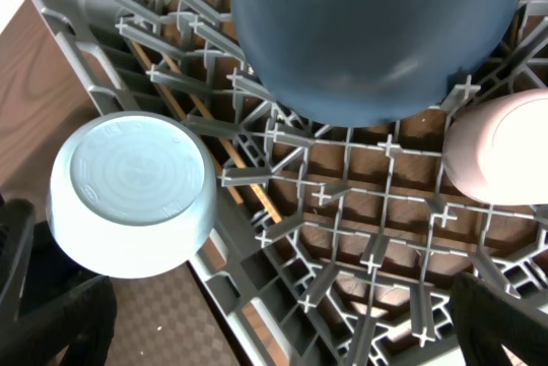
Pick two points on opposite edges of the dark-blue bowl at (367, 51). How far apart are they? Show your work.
True size ~ 14.9 cm
Edges: (250, 63), (480, 63)
Size in the image = 480 - 250 = 230 px
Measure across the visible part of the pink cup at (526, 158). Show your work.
True size ~ 5.7 cm
Edges: (526, 90), (526, 204)
Size in the image = 204 - 90 = 114 px
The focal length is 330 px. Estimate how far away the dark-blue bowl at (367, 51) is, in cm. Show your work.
Depth = focal length * true size / size in the image = 330 * 14.9 / 230 = 21.4 cm
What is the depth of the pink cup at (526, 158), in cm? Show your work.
Depth = focal length * true size / size in the image = 330 * 5.7 / 114 = 16.5 cm
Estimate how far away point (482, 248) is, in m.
0.25
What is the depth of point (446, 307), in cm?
8.7
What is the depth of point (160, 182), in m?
0.20
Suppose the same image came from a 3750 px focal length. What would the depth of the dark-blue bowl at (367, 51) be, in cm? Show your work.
Depth = focal length * true size / size in the image = 3750 * 14.9 / 230 = 242.9 cm
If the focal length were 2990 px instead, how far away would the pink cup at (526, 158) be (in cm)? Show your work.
Depth = focal length * true size / size in the image = 2990 * 5.7 / 114 = 149.5 cm
